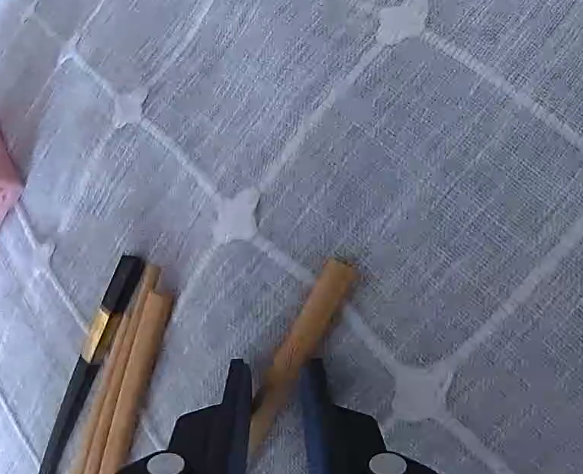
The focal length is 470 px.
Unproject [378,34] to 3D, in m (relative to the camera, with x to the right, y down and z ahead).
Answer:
(0.025, -0.057, 0.123)

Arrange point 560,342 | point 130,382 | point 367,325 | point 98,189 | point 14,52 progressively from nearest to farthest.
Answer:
point 560,342 < point 367,325 < point 130,382 < point 98,189 < point 14,52

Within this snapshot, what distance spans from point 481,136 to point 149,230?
0.106 metres

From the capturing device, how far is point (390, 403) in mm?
108

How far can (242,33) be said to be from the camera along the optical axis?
145mm

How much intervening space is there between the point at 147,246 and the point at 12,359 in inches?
3.86

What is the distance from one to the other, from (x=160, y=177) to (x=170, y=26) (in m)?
0.061

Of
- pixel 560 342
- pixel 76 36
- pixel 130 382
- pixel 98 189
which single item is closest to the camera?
pixel 560 342

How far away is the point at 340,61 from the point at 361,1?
0.070 ft

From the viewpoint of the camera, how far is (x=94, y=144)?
171 mm

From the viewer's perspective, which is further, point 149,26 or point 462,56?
point 149,26

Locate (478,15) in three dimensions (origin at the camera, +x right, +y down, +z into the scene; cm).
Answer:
(5.1, -6.1, 11.1)

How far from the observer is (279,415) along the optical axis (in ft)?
0.394

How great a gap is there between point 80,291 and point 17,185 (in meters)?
0.069

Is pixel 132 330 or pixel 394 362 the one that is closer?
pixel 394 362

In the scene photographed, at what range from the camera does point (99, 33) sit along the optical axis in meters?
0.183

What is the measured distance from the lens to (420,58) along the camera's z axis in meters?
0.117

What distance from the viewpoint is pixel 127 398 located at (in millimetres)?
139

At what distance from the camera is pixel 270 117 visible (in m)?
0.135

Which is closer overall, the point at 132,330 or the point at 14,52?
the point at 132,330

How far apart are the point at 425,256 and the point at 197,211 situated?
0.070 metres

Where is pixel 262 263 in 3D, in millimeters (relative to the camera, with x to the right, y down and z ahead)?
(-8, 7, 129)

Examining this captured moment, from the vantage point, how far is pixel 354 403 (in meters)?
0.112
